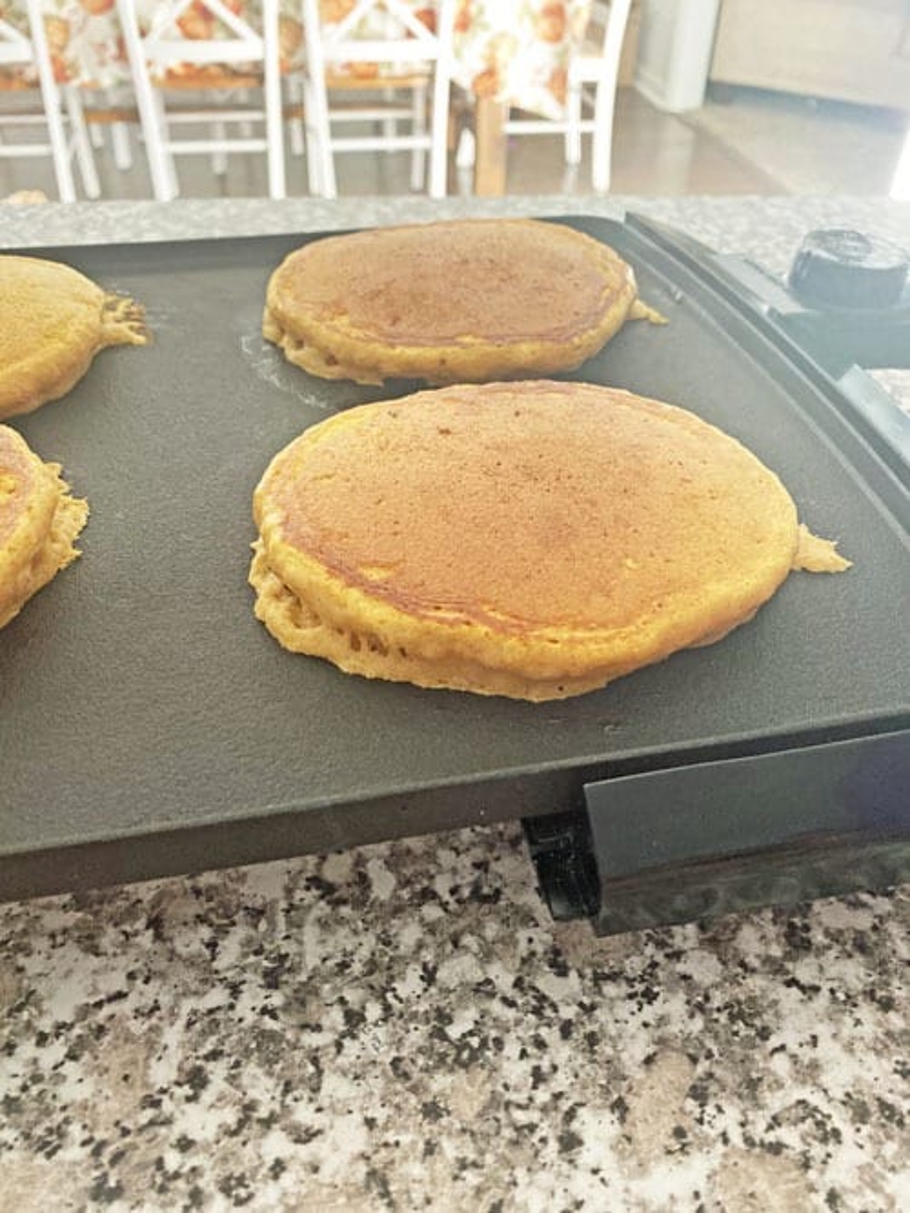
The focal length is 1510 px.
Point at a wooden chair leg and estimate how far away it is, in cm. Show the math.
Pixel: (80, 142)
Edge pixels: (68, 84), (93, 197)
Apparent size = sqrt((93 - 68)^2 + (197 - 84)^2) = 116 px
Actual size: about 32.0 cm
Distance = focal length * actual size / apparent size = 1510 * 32.0 / 116 = 416.6 cm
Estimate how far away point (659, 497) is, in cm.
131.8
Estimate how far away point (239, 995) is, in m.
1.107
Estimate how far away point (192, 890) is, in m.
1.172
